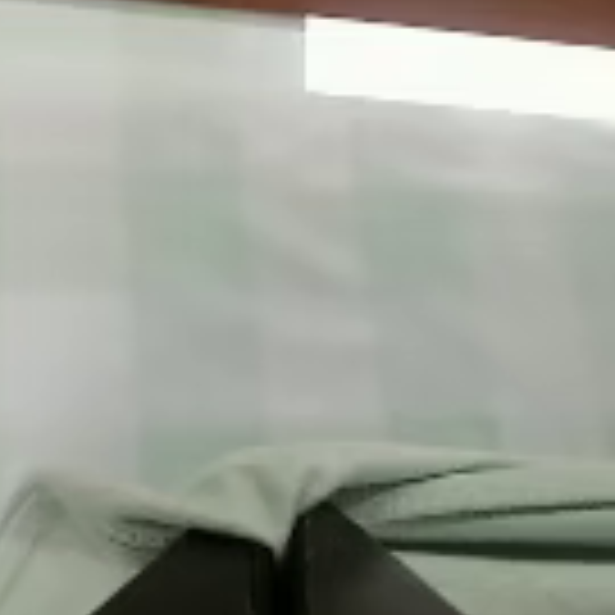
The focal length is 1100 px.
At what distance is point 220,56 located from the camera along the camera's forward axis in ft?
1.143

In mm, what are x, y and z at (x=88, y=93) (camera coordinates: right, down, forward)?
(-66, -64, 331)

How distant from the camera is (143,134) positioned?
1.088 ft

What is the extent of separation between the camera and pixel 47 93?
0.327m

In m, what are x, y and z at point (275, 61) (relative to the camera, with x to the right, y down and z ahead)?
(-0.010, -0.079, 0.355)

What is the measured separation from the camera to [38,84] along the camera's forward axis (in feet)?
1.071

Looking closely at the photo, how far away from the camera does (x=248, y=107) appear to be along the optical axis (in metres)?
0.346

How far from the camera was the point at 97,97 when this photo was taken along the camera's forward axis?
331 mm

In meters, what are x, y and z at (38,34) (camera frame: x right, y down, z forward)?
(-0.081, -0.082, 0.332)

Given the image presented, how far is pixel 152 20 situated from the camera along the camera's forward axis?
0.345 metres

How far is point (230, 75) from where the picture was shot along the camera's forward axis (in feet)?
1.140

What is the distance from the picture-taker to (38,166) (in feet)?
1.045
